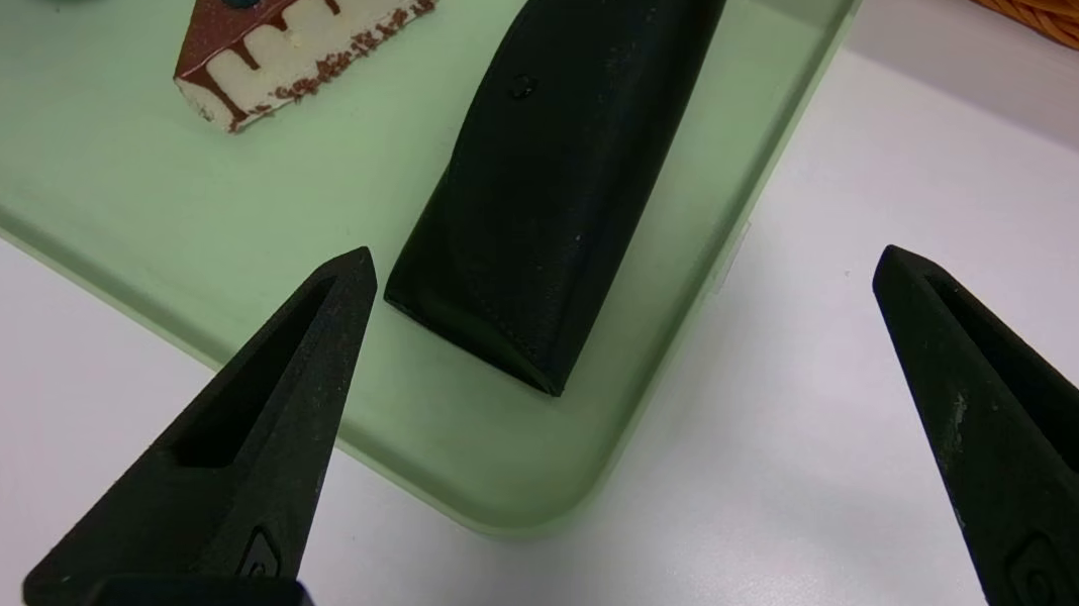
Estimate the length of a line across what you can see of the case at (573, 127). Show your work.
True span ≈ 6.8 cm
Edge pixels: (480, 84), (661, 169)
Apparent span = √((661 − 480)² + (169 − 84)²) = 200 px
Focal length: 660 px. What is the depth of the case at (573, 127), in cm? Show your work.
Depth = focal length × true span ÷ apparent span = 660 × 6.8 ÷ 200 = 22.4 cm
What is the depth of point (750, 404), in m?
0.23
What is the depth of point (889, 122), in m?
0.25
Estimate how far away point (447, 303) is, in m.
0.21
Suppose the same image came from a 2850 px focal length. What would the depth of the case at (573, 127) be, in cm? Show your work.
Depth = focal length × true span ÷ apparent span = 2850 × 6.8 ÷ 200 = 96.9 cm
